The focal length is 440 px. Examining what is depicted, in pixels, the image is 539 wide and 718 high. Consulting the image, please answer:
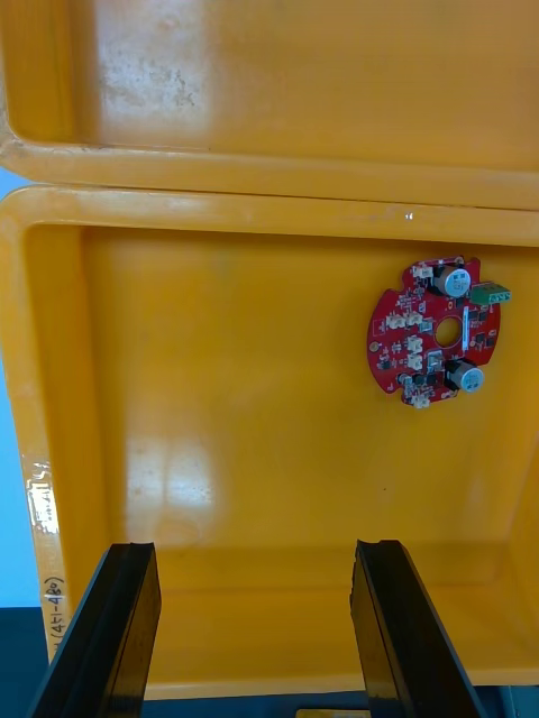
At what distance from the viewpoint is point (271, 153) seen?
0.23 metres

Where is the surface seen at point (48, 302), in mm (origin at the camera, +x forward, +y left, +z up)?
(205, 98, 21)

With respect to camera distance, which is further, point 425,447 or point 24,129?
point 425,447

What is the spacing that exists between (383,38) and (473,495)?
0.30 meters

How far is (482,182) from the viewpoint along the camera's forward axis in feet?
0.60

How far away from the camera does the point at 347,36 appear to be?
21.8 cm

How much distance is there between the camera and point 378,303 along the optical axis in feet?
0.83

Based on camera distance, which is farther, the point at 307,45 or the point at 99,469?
the point at 99,469

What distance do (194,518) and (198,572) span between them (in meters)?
0.05

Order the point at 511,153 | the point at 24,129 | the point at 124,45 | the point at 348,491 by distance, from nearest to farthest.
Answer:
1. the point at 24,129
2. the point at 124,45
3. the point at 511,153
4. the point at 348,491

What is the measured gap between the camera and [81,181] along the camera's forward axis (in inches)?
6.78

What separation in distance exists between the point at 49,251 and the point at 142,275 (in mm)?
56

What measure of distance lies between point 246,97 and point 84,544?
0.27m

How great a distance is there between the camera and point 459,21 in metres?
0.22

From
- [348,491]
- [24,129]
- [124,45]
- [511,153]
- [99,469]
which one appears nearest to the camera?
[24,129]

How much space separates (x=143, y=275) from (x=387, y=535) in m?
0.25

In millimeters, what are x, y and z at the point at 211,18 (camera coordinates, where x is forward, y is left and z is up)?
(211, 23, 160)

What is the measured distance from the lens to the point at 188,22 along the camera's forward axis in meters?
0.21

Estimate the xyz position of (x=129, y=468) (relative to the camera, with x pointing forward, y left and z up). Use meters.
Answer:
(0.290, 0.085, -0.079)

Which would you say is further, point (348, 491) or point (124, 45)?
point (348, 491)

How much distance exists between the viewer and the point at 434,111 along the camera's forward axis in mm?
233

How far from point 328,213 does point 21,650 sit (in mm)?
388

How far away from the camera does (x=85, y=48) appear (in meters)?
0.21
